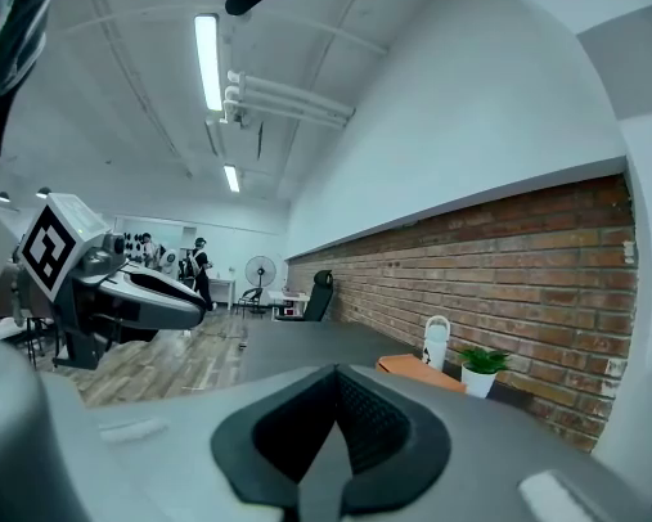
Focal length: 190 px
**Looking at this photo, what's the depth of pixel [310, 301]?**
211.1 cm

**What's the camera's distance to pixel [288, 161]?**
345.9 cm

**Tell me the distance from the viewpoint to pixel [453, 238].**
80.3 cm

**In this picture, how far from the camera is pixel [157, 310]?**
14.8 cm

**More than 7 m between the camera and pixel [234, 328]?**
no

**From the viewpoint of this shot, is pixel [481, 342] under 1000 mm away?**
yes

